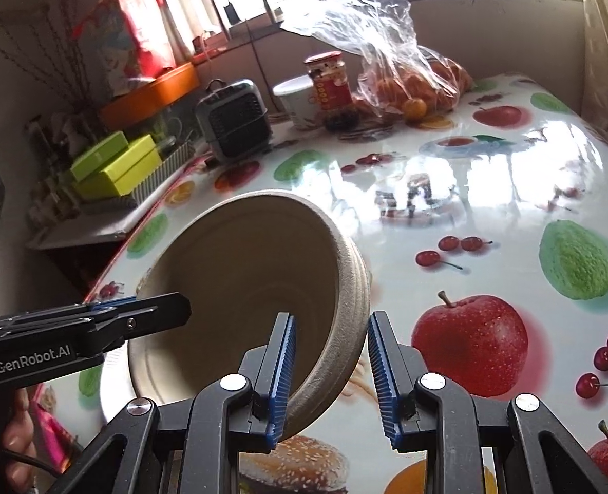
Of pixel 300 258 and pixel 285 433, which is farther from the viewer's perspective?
pixel 300 258

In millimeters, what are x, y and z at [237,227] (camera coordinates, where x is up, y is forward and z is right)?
(11, 182, -39)

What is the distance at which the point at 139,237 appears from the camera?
473 millimetres

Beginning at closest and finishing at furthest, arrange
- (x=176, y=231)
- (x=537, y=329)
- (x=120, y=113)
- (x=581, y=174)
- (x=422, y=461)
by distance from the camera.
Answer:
(x=422, y=461), (x=537, y=329), (x=581, y=174), (x=176, y=231), (x=120, y=113)

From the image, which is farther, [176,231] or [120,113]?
[120,113]

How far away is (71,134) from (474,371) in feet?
4.022

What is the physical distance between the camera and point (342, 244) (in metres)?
0.126

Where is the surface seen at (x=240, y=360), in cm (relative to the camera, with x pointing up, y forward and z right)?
(-6.5, 17.2, -3.8)

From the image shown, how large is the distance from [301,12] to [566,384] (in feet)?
2.176

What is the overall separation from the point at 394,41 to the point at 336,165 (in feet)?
0.904

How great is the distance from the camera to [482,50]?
522 millimetres

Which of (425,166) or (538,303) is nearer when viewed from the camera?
(538,303)

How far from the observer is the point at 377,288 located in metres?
0.249

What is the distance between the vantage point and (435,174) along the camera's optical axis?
335mm

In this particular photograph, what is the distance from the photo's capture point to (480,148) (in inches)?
13.67

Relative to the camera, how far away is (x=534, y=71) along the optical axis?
501 millimetres

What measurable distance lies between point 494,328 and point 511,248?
81 millimetres

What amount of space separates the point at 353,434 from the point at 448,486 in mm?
146

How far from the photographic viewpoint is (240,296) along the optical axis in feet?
0.608

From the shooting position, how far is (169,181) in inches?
26.34

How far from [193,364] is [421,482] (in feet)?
0.480

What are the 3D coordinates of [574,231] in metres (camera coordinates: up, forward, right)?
(0.012, 0.205, 0.239)

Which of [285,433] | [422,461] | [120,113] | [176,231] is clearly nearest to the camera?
[285,433]
